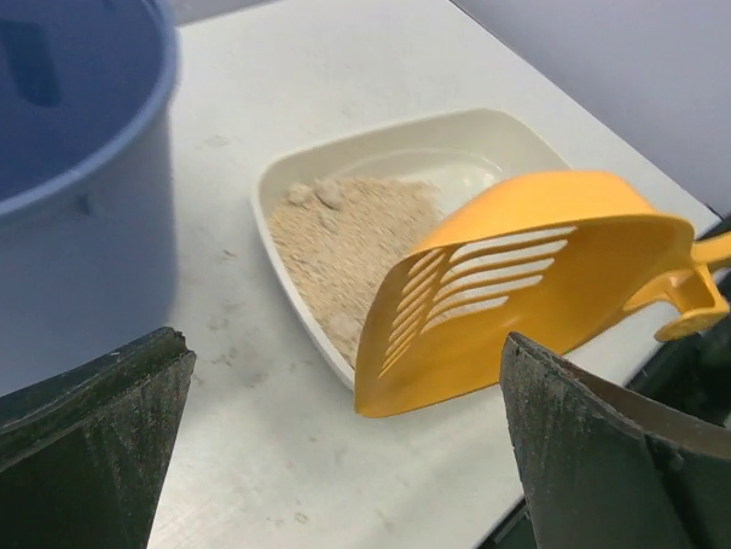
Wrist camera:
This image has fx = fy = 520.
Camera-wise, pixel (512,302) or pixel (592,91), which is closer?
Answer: Pixel (512,302).
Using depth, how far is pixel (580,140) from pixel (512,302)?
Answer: Around 24.5 inches.
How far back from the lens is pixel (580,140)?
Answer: Around 29.5 inches.
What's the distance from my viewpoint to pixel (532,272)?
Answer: Around 8.1 inches.
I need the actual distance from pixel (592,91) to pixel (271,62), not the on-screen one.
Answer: Around 19.6 inches.
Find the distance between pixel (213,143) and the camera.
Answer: Around 23.8 inches.
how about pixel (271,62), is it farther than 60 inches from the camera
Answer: No.
